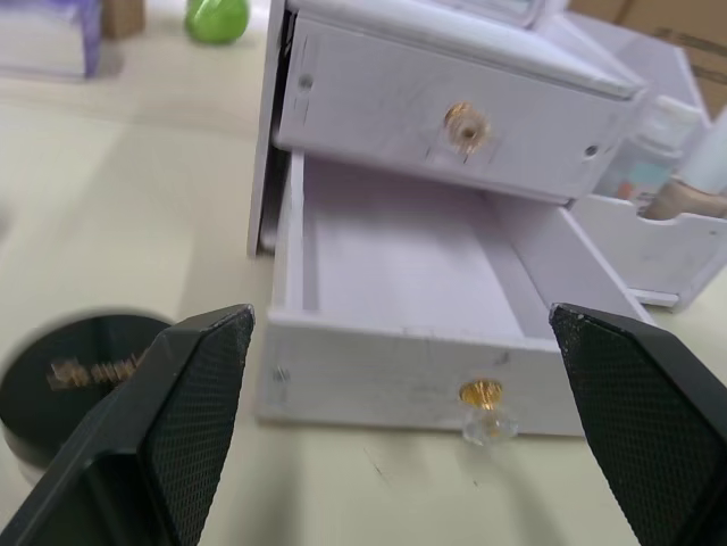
(1) Are the camera and the point at (508,374) separated by more than 10 centimeters?
[A] Yes [B] No
Solution: [A] Yes
(2) what depth is the point at (173,262) at
[A] 22.2 centimeters [B] 11.8 centimeters
Solution: [A] 22.2 centimeters
(3) quick q: the point at (212,31) farther from cam than the point at (534,213)?
[A] Yes [B] No
Solution: [A] Yes
(4) How far does the point at (419,466) sit from the point at (212,31)?
[A] 31.9 centimeters [B] 86.1 centimeters [C] 52.4 centimeters
Solution: [C] 52.4 centimeters
(5) the depth at the point at (318,251)?
[A] 11.9 centimeters [B] 40.4 centimeters [C] 74.4 centimeters [D] 21.9 centimeters
Solution: [D] 21.9 centimeters
(6) What is the true 3D distance from the point at (173,262) to the point at (208,451)?
[A] 7.9 centimeters [B] 16.7 centimeters
Solution: [B] 16.7 centimeters
